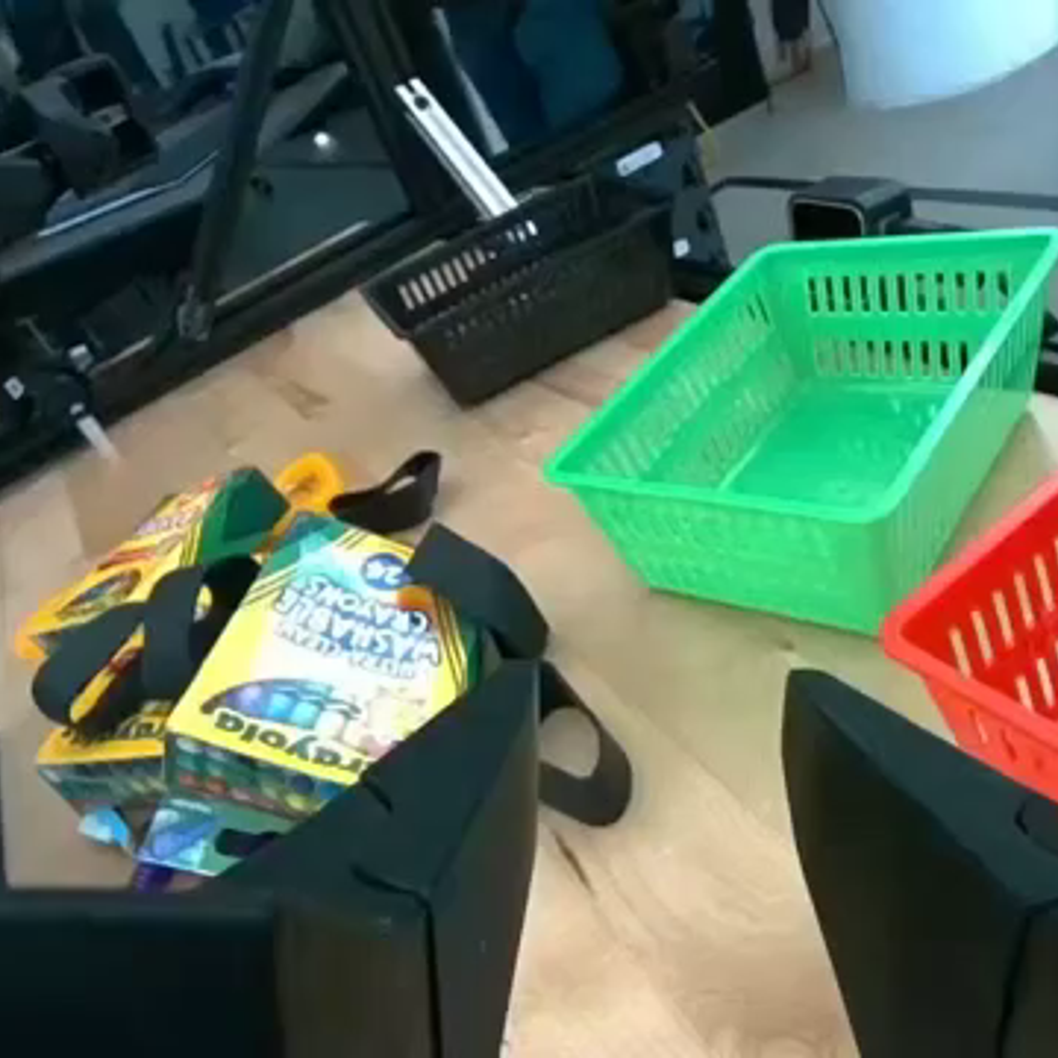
**Question:** Splitting the photo down the middle, which half would be safe to throw away if the green basket seen at (774, 471) is needed, right or left?
**Answer:** left

**Question:** To group a napkin with the green basket seen at (774, 471), which side of the photo, left or right, should it be placed on?
**Answer:** right

